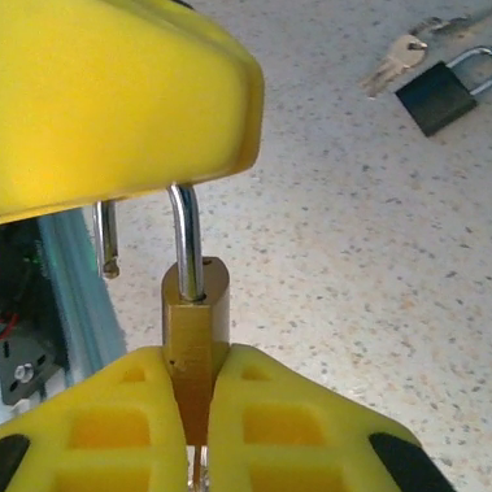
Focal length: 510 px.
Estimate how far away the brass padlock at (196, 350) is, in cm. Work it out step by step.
Physical size: about 3.9 cm
Edges: (196, 200), (196, 445)
Size in pixels = 445 - 200 = 245 px
Distance from the camera = focal length * physical size / size in pixels = 510 * 3.9 / 245 = 8.1 cm
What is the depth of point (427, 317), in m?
0.229
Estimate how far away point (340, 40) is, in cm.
32.2
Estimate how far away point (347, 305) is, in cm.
25.4
